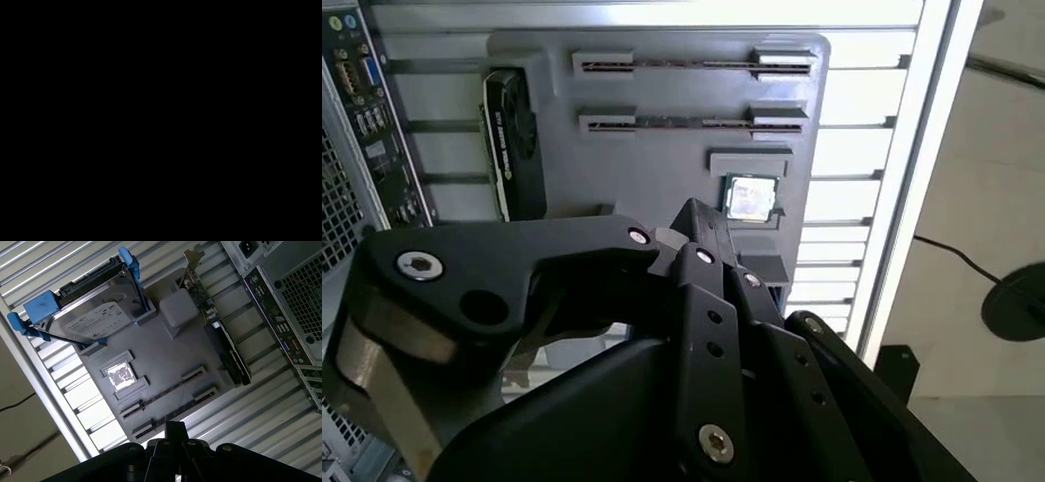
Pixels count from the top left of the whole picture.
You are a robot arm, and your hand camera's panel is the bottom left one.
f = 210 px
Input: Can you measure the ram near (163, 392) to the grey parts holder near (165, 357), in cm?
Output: 5.5 cm
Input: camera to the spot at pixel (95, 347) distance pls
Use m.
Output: 0.294 m
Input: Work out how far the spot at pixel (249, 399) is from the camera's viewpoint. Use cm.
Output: 33.2 cm
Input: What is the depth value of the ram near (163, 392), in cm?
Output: 32.3 cm
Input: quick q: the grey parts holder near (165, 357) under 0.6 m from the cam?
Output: Yes
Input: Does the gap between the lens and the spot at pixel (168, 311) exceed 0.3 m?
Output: No
